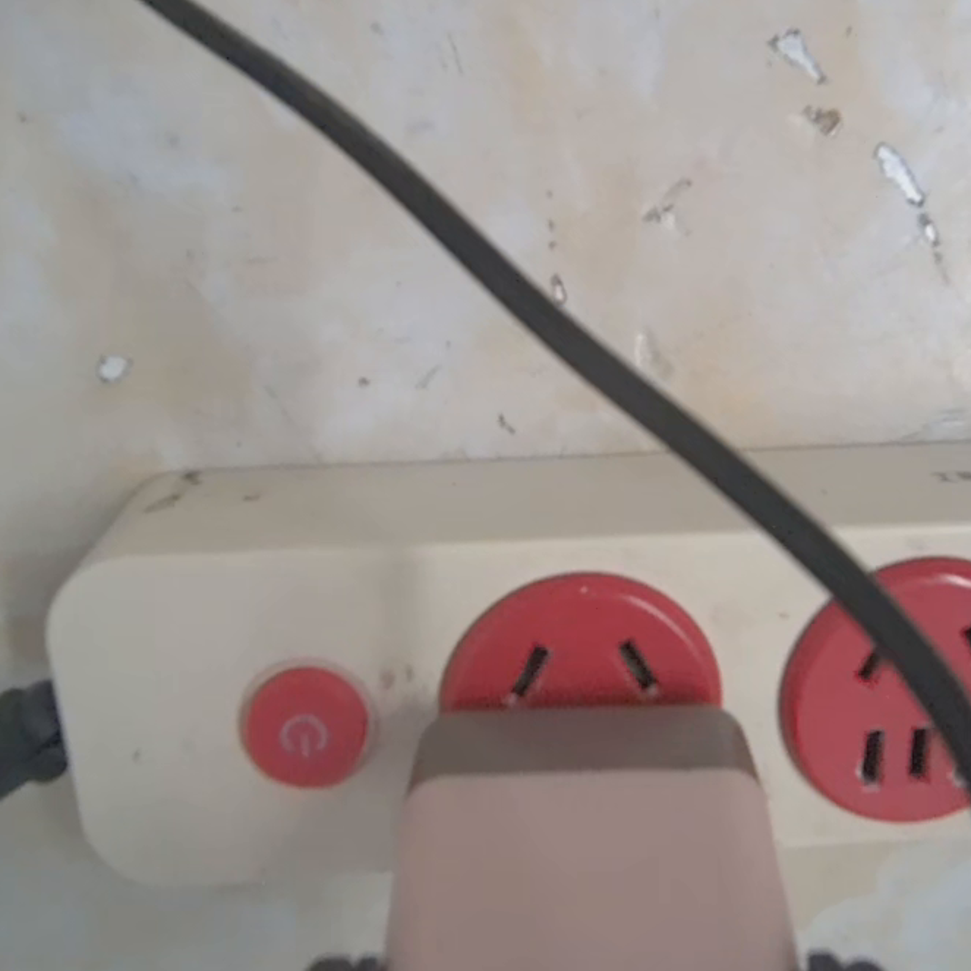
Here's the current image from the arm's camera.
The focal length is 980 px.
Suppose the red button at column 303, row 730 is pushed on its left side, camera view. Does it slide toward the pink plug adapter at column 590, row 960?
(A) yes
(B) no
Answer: (A)
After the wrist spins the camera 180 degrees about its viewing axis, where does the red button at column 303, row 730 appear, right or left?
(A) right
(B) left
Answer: (A)
